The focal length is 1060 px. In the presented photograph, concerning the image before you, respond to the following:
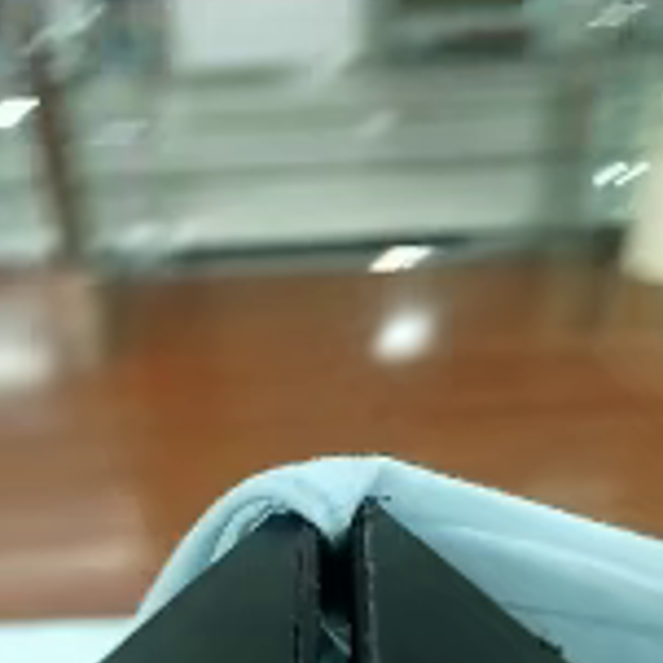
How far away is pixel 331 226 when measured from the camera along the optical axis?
223.3 centimetres

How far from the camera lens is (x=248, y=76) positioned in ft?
6.676

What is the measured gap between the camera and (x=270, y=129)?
6.902 feet

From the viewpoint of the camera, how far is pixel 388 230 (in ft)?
7.400

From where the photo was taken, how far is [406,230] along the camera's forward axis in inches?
89.16

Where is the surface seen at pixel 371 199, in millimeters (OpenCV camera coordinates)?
(83, -277, 2229)

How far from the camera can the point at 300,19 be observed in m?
1.999

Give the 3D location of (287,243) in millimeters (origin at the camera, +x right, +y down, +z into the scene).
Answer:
(-92, -184, 2227)

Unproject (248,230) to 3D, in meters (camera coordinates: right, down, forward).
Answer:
(-0.173, -0.209, 2.200)

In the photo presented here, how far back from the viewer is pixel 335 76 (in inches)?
81.80

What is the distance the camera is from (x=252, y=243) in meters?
2.212

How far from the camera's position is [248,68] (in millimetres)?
2025
